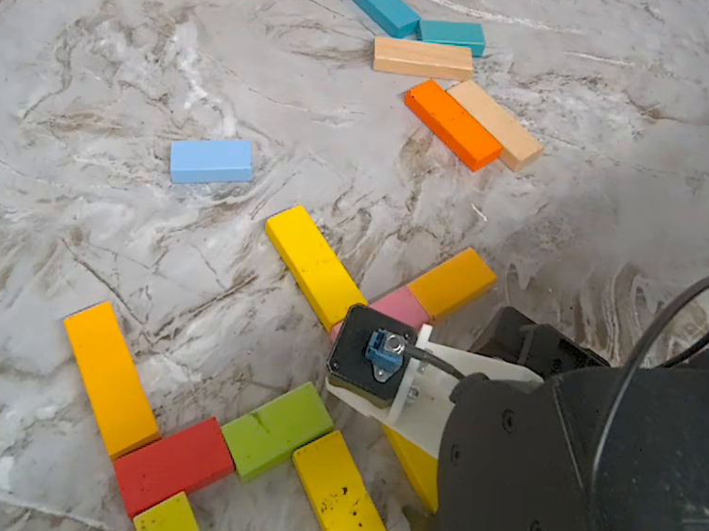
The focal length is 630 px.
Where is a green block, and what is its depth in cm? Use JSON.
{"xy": [287, 424], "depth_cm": 36.5}
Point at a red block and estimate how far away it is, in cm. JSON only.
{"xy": [181, 463], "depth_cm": 34.7}
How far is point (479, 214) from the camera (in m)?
0.483
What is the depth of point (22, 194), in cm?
45.2
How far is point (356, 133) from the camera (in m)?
0.517
